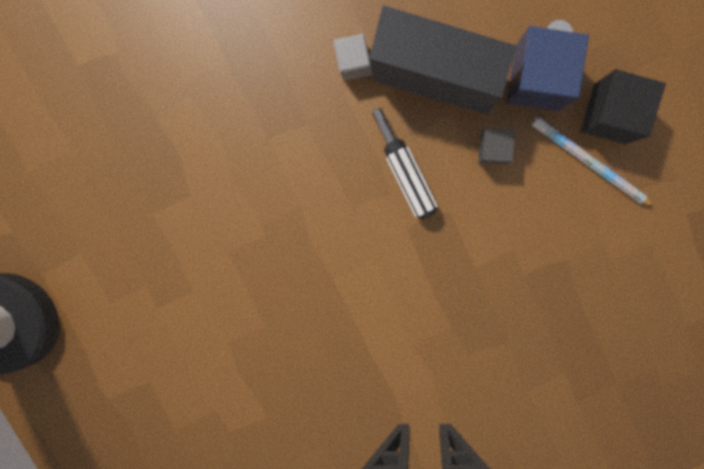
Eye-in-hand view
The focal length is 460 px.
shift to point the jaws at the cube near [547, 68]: Right: 98 mm / up: 188 mm.
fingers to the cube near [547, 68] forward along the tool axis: 238 mm.
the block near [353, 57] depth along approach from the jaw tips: 253 mm.
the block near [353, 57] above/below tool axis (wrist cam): Up: 202 mm.
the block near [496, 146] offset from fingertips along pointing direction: 259 mm.
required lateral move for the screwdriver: Left.
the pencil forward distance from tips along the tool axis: 280 mm.
